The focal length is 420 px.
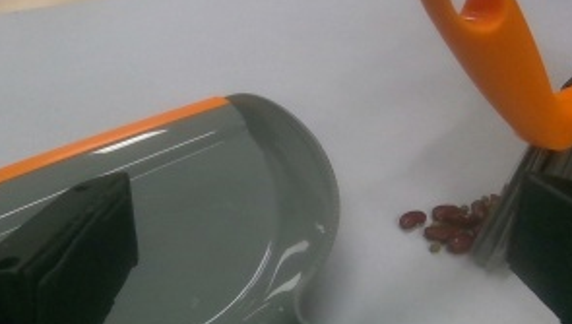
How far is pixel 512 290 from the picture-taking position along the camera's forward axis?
0.19 metres

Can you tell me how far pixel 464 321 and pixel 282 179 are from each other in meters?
0.10

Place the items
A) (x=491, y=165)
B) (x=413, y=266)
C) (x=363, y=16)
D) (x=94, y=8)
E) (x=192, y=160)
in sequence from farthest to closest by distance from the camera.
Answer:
(x=363, y=16) > (x=94, y=8) > (x=491, y=165) > (x=192, y=160) > (x=413, y=266)

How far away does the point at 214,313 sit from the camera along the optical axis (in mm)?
161

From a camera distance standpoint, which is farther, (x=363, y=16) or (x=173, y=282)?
(x=363, y=16)

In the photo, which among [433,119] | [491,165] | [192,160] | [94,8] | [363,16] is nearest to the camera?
[192,160]

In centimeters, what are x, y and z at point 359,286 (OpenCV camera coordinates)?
(3.1, 5.3, 18.0)

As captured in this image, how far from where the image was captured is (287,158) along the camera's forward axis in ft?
0.72

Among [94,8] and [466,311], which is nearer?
[466,311]

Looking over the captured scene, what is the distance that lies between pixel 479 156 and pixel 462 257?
0.271 feet

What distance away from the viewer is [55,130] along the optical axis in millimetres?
228

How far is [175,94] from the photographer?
0.870 feet

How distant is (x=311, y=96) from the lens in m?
0.28

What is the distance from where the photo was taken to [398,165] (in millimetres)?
240

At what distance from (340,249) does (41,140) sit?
6.52 inches

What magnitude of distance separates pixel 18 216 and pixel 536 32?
455 mm

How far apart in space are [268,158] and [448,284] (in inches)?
4.22

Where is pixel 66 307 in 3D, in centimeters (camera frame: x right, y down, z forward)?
(-3.5, 2.3, 6.6)

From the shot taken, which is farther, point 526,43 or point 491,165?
point 491,165

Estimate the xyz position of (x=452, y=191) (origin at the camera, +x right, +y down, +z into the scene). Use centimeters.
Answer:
(9.1, 1.6, 23.0)

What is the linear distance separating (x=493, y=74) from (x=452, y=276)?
93mm

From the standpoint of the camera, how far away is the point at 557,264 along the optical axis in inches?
2.95

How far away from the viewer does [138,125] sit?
23.3 cm
